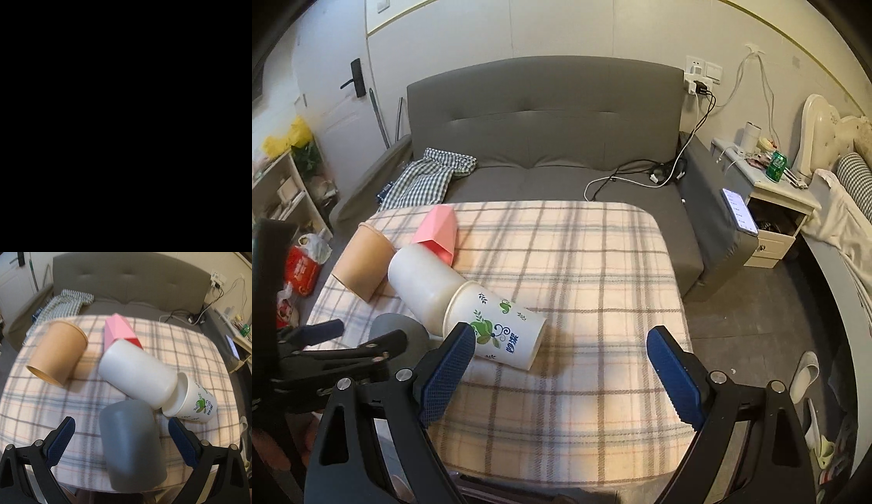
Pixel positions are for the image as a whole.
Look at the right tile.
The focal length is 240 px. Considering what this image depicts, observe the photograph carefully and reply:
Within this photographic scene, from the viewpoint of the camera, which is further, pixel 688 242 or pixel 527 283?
pixel 688 242

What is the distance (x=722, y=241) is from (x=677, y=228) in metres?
0.165

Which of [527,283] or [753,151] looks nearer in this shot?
[527,283]

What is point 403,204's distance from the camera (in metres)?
0.700

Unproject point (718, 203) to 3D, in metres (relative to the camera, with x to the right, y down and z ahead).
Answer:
(0.426, -0.156, 0.537)

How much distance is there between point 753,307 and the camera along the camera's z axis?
774 mm

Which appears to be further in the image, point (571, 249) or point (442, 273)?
point (571, 249)

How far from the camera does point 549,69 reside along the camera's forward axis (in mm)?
641

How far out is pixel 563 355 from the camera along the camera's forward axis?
0.227 metres

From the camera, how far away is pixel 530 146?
0.844 metres

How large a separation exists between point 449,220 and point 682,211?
689mm

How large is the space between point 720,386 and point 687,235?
67.0 centimetres

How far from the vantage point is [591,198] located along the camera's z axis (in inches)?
28.89

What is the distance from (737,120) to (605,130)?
0.655 meters

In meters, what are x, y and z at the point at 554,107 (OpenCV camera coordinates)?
(-0.029, -0.554, 0.735)

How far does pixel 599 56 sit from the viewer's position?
596 mm

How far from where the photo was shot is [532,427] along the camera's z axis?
178mm
